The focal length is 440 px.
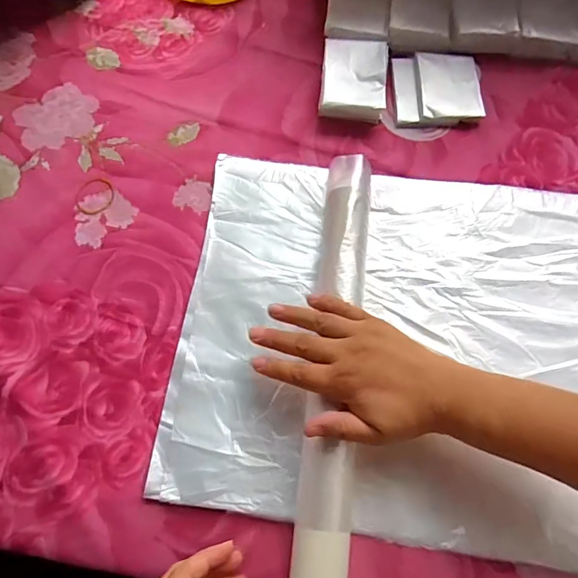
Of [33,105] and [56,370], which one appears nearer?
[56,370]

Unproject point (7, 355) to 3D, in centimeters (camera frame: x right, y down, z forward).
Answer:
(-24.1, 5.7, 37.5)

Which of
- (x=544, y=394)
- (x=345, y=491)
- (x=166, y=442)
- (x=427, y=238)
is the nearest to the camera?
(x=544, y=394)

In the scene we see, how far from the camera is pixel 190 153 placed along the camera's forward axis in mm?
443

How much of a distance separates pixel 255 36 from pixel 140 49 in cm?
12.8

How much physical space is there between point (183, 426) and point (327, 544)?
138mm

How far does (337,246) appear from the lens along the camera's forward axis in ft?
1.20

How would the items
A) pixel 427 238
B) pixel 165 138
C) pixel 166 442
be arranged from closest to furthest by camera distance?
1. pixel 166 442
2. pixel 427 238
3. pixel 165 138

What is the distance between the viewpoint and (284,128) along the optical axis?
1.477 ft

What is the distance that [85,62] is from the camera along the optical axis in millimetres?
476

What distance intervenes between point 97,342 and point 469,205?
1.176ft

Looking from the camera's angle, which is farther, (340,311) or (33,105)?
(33,105)

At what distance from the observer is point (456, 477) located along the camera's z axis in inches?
13.13

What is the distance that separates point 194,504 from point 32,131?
39.6 centimetres

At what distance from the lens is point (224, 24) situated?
496 mm

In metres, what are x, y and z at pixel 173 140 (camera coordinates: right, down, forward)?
(-0.118, -0.151, 0.447)

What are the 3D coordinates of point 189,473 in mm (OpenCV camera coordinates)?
(-77, 143, 340)

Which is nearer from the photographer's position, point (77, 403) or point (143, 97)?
point (77, 403)

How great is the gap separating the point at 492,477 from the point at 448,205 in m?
0.24

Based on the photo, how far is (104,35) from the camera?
0.49 m

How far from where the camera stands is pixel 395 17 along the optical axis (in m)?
0.46

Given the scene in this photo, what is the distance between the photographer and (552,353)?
1.205 ft

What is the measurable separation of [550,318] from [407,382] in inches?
6.57
